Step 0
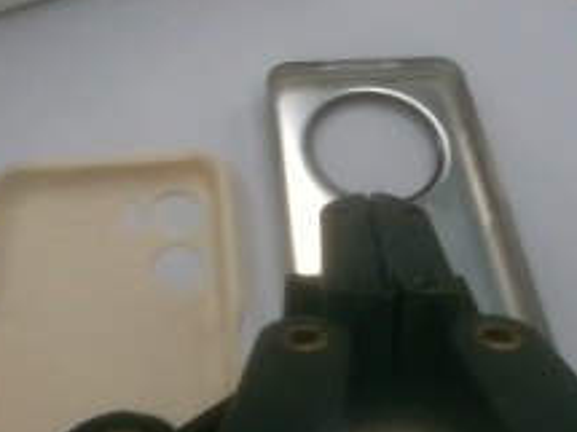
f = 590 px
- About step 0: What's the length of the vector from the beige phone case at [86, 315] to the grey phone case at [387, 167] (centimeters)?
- around 11.8 centimetres
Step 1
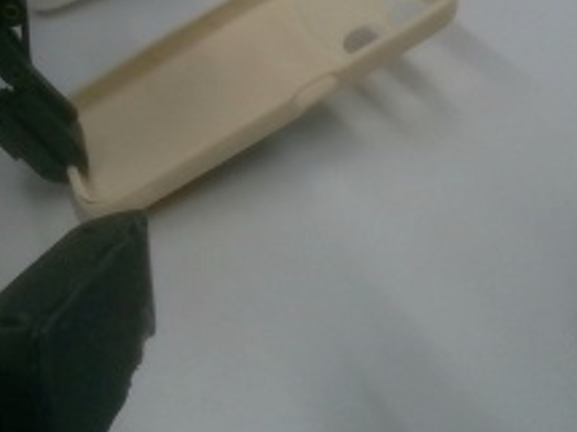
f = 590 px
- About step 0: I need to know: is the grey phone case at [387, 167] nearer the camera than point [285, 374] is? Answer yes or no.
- no
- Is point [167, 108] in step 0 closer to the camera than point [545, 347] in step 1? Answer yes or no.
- no
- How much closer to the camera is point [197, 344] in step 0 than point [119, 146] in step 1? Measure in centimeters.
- 7.2 centimetres
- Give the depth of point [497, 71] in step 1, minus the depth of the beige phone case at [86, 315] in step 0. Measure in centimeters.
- 7.5 centimetres
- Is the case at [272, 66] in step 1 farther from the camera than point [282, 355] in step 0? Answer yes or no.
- yes
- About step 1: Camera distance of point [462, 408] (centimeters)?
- around 17.3 centimetres
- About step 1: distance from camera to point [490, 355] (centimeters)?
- around 18.1 centimetres
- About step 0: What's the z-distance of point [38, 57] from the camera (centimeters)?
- around 24.0 centimetres
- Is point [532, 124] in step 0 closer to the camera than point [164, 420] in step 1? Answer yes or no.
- no
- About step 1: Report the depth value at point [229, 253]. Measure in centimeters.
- around 21.8 centimetres
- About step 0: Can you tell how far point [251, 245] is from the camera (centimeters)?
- around 20.2 centimetres
